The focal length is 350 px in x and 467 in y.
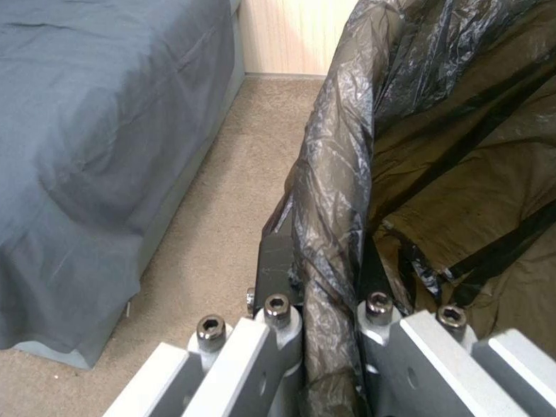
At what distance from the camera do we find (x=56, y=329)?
45.6 centimetres

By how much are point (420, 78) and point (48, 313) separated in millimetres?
473

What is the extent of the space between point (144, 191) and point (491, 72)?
50.7cm

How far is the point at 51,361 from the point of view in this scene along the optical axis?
615mm

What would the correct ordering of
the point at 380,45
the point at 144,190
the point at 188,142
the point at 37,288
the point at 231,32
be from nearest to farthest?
the point at 380,45 < the point at 37,288 < the point at 144,190 < the point at 188,142 < the point at 231,32

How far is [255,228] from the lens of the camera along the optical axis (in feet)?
2.448

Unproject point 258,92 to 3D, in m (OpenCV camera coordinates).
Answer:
(-0.058, -0.264, 1.051)

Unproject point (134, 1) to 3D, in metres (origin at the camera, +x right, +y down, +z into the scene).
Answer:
(-0.289, -0.315, 0.699)

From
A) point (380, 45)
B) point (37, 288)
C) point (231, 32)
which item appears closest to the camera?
point (380, 45)

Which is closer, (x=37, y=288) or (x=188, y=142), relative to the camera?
(x=37, y=288)

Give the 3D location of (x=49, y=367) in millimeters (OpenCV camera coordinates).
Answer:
(-394, 206, 607)

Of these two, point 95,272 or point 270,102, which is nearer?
point 95,272

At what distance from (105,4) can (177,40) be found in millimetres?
189

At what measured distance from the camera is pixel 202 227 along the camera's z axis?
0.759 metres

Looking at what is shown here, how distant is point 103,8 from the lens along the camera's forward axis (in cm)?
69.5

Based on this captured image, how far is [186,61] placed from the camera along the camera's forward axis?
2.205 feet

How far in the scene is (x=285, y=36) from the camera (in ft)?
3.375

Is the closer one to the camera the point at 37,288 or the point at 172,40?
the point at 37,288

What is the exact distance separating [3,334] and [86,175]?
0.536ft

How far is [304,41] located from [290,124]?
0.220 m

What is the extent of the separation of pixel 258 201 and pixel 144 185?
0.932 feet

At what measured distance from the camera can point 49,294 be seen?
424 millimetres

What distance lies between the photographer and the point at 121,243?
497 mm
